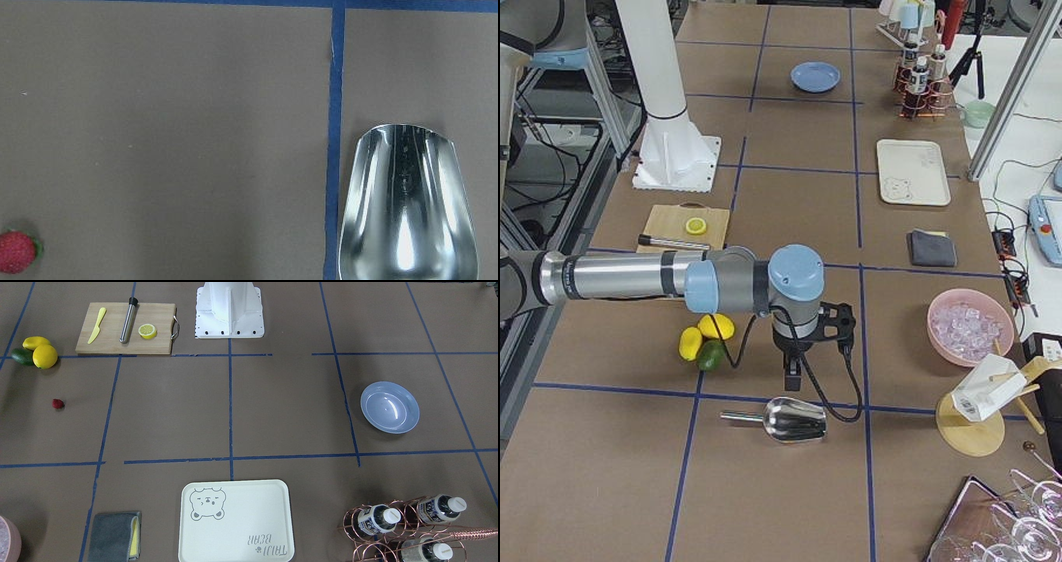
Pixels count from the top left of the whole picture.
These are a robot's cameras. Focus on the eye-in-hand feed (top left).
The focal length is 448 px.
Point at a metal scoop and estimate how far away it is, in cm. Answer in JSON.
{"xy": [408, 229], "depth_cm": 33.6}
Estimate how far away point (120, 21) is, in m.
0.35
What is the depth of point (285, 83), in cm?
34.9
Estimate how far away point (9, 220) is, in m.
0.35
